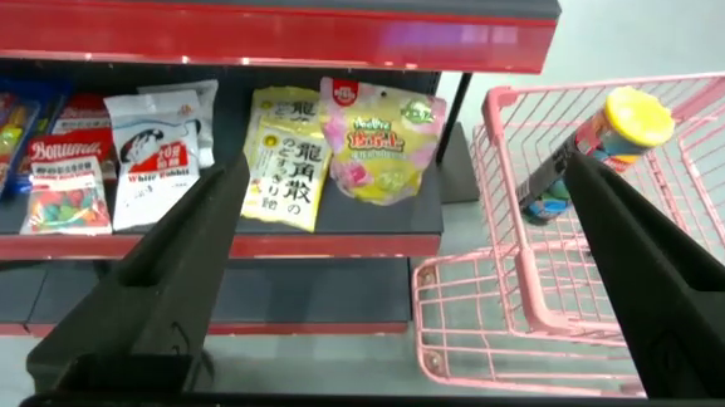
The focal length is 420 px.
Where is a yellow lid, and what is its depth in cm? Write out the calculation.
Location: (641, 119)
Edge pixels: (611, 91), (666, 141)
Apparent size = √((666 - 611)² + (141 - 91)²) = 74 px
Physical size ≈ 7.1 cm
Depth = focal length × physical size / apparent size = 420 × 7.1 / 74 = 40.3 cm
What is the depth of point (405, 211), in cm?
67.9
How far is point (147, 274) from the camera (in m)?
0.083
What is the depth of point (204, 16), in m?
0.288
